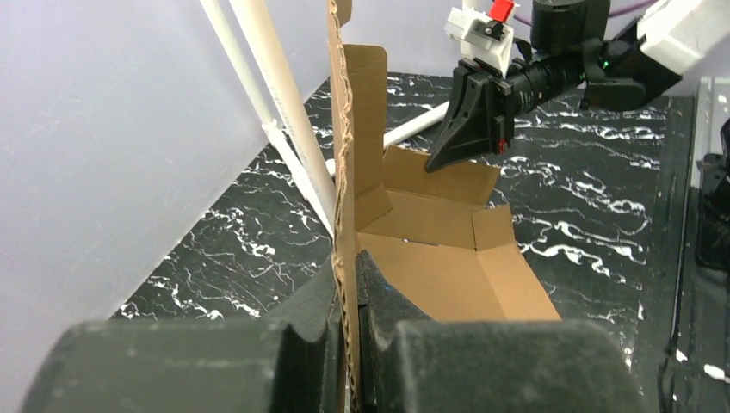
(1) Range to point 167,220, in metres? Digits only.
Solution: 0.672
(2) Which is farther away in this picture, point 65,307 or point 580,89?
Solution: point 580,89
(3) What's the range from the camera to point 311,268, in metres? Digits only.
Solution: 0.586
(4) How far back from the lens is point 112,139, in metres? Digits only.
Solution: 0.562
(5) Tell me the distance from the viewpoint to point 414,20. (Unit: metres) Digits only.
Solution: 0.800
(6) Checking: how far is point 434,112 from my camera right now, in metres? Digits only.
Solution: 0.719
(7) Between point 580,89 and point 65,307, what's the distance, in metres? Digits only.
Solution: 0.958
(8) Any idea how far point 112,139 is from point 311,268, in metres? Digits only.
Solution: 0.362
